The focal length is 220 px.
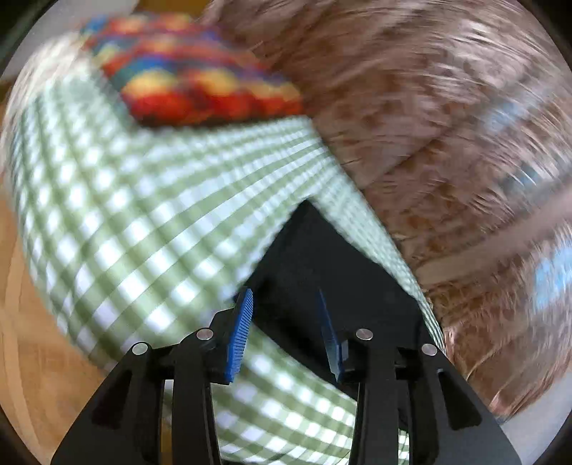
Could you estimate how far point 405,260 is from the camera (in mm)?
596

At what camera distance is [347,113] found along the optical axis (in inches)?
17.18

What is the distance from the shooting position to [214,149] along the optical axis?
0.753ft

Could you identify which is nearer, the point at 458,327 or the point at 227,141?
the point at 227,141

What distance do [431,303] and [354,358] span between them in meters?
0.761

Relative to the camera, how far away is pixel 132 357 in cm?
5.7

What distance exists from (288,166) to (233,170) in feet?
0.444

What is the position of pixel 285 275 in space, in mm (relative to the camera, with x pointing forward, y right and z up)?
(219, -1, -36)

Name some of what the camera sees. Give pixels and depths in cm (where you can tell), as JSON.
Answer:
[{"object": "pants", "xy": [315, 258]}, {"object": "checked sheet", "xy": [118, 215], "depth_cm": 12.1}, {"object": "brown patterned curtain", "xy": [447, 107], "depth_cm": 31.5}, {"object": "multicoloured patchwork cushion", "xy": [200, 79], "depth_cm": 19.8}]

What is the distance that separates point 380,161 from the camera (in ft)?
1.527

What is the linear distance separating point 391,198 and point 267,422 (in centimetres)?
53.5

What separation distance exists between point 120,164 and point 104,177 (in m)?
0.020

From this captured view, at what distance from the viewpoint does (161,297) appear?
125 millimetres

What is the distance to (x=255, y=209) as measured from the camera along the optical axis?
236 mm

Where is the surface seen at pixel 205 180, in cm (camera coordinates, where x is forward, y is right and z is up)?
(19.7, -7.8, 5.6)

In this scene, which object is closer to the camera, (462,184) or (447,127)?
(447,127)

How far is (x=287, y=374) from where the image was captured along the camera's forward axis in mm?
164

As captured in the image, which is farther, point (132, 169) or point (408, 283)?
point (408, 283)
